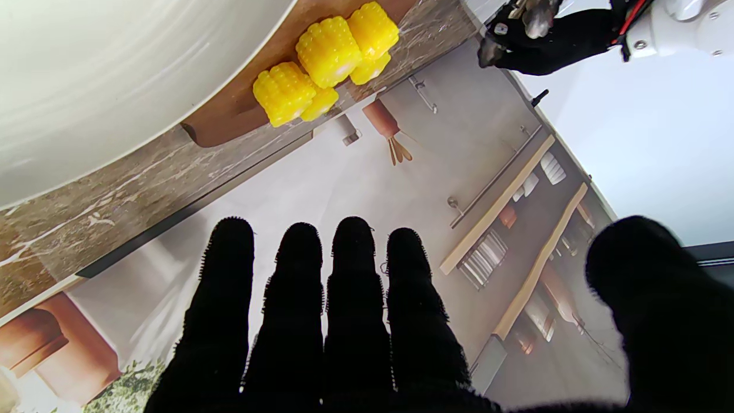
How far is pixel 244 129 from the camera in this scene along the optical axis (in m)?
0.336

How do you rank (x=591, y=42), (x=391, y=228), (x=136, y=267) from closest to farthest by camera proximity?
(x=591, y=42), (x=136, y=267), (x=391, y=228)

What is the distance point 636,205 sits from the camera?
1339 millimetres

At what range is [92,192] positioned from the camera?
0.258 metres

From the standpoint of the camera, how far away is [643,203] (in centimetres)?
131.7

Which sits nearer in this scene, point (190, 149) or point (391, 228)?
point (190, 149)

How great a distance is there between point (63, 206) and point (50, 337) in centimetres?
35.5

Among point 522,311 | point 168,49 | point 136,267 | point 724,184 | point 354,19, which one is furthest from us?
point 724,184

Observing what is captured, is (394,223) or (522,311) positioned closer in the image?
(394,223)

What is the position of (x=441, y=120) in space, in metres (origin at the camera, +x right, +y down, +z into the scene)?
(0.223, -0.257, 0.965)

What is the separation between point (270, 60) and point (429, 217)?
0.665 m

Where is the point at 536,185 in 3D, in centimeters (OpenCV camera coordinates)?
(57.5, -7.1, 110.6)

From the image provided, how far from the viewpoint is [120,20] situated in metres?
0.135

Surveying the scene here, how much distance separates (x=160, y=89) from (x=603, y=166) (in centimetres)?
153.1

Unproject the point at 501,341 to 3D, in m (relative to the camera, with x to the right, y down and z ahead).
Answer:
(0.357, 0.359, 0.860)

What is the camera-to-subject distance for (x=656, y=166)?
3.885 feet

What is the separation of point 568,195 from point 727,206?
56.3 cm

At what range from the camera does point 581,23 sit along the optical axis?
1.320 feet

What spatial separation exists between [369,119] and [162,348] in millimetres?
655

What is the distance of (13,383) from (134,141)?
0.522 meters

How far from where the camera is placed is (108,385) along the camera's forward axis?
471 mm

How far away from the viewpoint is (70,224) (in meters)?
0.280

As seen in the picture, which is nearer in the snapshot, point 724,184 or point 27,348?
point 27,348
